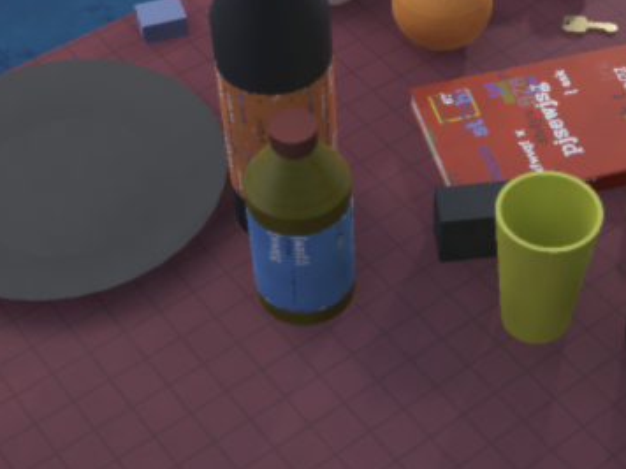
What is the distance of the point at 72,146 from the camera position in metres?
1.039

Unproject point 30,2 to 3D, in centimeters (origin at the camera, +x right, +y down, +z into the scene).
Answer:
(-44.1, -36.4, 216.9)

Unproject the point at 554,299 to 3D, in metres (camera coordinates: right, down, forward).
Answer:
(0.155, 0.042, 0.861)

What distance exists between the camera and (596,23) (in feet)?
3.626

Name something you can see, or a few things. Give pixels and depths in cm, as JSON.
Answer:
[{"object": "plate", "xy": [60, 180], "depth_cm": 101.7}, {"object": "book", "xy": [554, 122], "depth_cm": 101.4}]

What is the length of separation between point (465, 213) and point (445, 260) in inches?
1.78

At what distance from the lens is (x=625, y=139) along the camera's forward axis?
0.999 metres

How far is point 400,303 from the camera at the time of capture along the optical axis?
0.934 metres

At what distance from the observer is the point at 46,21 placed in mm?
2138

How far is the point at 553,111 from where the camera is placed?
1.022 meters

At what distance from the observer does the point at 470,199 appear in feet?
3.061

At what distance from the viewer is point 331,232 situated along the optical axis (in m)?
0.861
